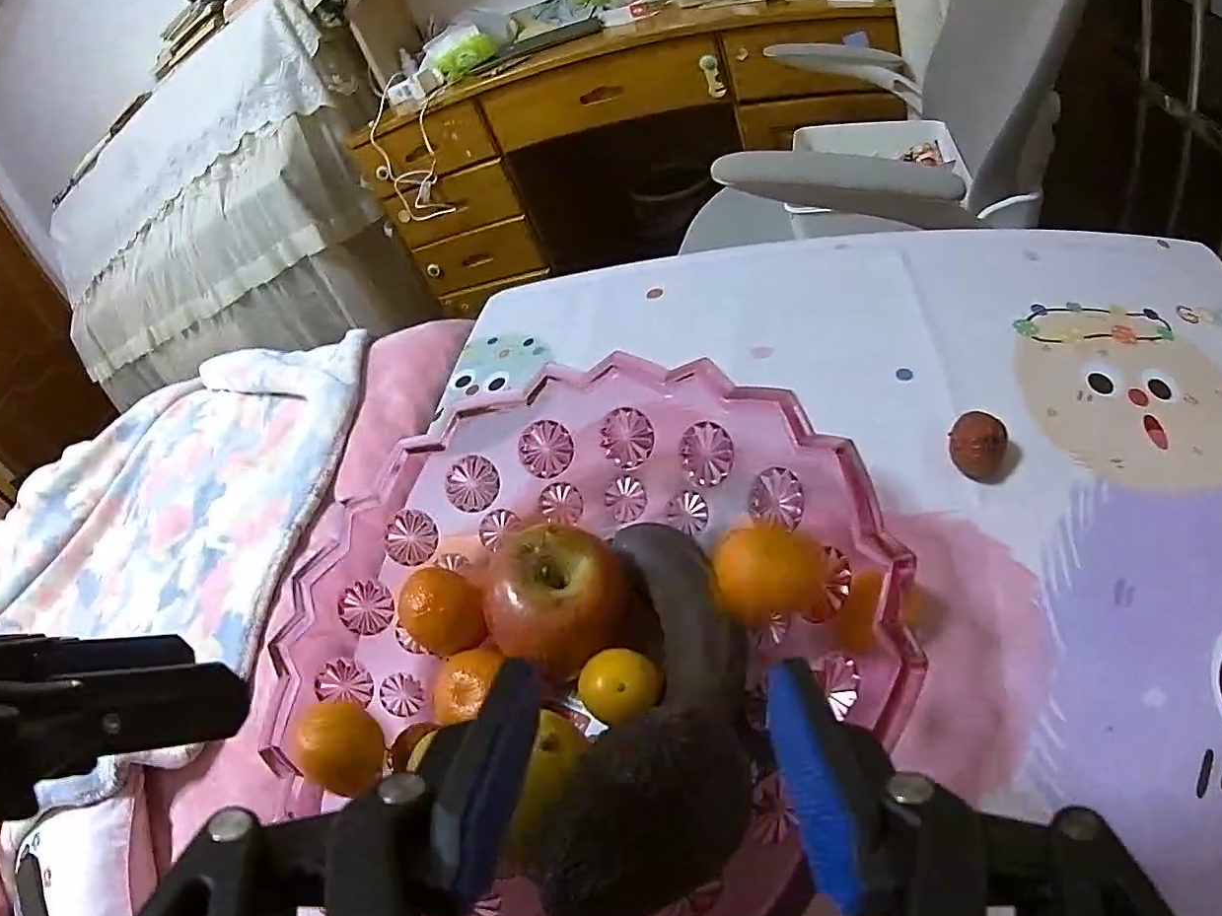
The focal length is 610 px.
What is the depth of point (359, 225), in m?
1.254
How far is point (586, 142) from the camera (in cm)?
141.6
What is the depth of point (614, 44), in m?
0.888
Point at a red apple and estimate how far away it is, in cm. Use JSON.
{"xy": [554, 599], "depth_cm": 23.5}
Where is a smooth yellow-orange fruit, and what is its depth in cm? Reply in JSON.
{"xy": [440, 603], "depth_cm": 25.7}
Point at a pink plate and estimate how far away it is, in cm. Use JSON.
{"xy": [620, 444], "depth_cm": 29.7}
